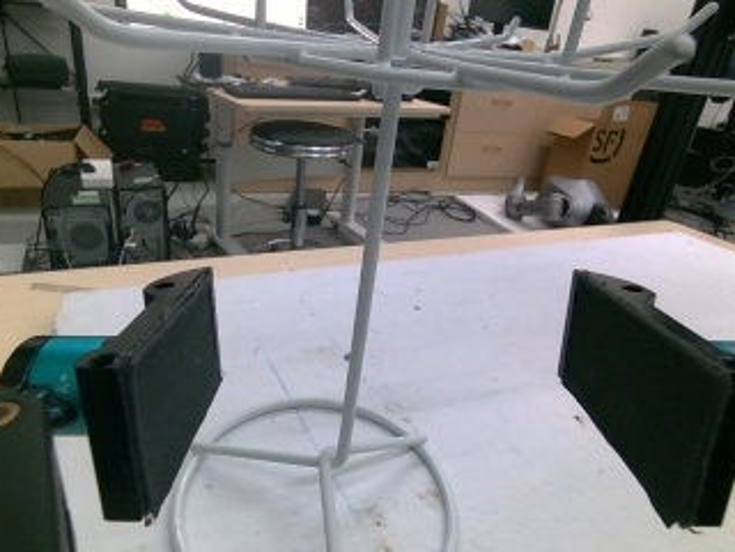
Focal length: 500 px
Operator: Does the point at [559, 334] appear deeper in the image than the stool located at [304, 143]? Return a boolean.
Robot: false
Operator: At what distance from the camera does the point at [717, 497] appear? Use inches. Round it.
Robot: That's 3 in.
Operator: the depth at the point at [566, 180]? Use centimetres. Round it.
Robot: Approximately 271 cm.
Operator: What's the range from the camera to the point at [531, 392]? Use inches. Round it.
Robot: Looks like 14 in.
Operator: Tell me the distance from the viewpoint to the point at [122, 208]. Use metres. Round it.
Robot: Looks like 1.58 m.
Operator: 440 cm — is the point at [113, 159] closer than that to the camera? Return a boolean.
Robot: true
